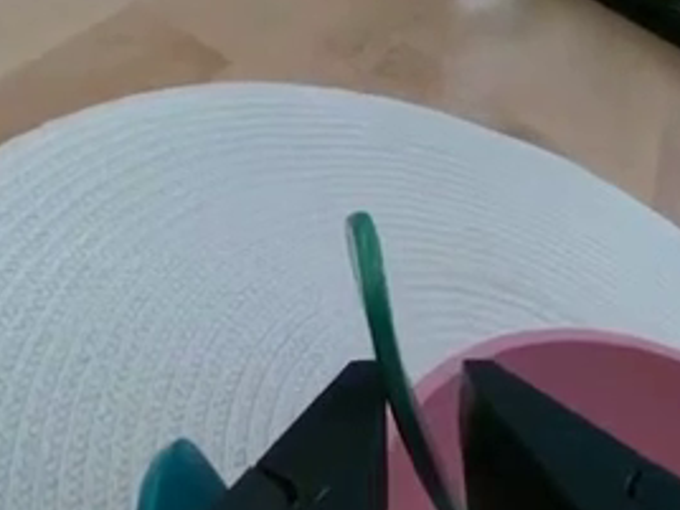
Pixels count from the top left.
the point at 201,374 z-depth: 22.1 cm.
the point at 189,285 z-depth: 24.1 cm.
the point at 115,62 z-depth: 30.6 cm.
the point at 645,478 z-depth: 7.1 cm.
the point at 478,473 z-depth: 9.4 cm.
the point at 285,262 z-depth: 26.3 cm.
